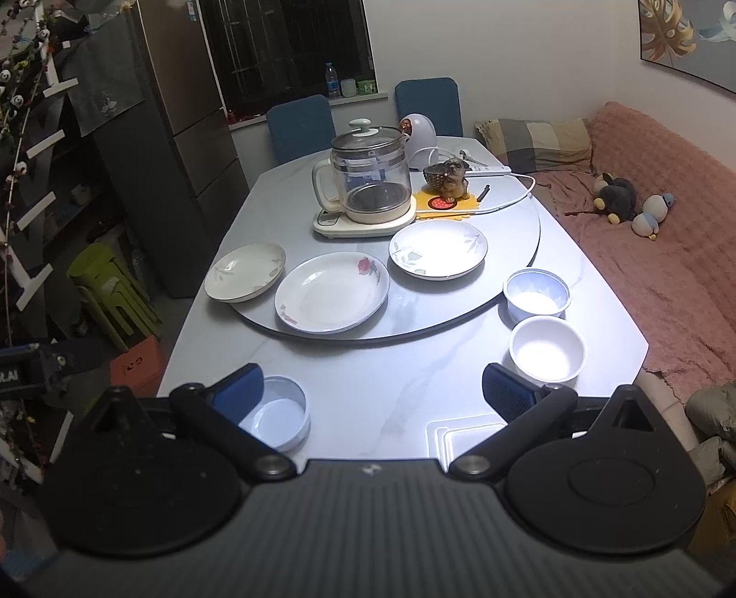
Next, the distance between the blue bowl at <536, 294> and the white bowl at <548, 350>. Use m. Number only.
0.127
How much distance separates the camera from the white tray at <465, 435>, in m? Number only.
0.400
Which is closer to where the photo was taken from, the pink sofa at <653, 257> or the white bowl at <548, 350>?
white bowl
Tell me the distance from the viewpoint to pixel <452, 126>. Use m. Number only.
1.796
